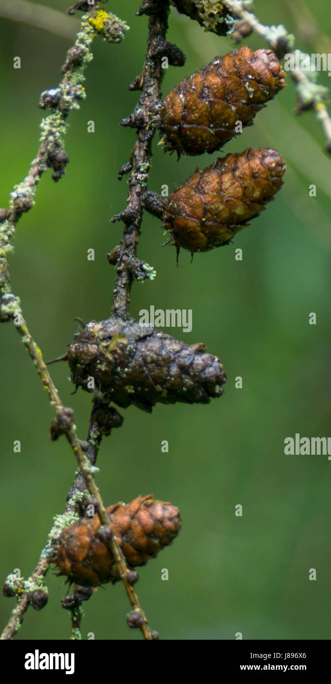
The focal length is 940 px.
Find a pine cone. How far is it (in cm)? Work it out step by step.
Location: (143, 365)
Edge pixels: (68, 349), (224, 382)
Size in the image = √((224 - 68)² + (382 - 349)²) = 159 px
Real size ≈ 3.4 cm
Depth = focal length × real size / size in the image = 940 × 3.4 / 159 = 20.1 cm
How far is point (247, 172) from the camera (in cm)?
20.2
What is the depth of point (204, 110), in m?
0.200
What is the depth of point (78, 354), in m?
0.202
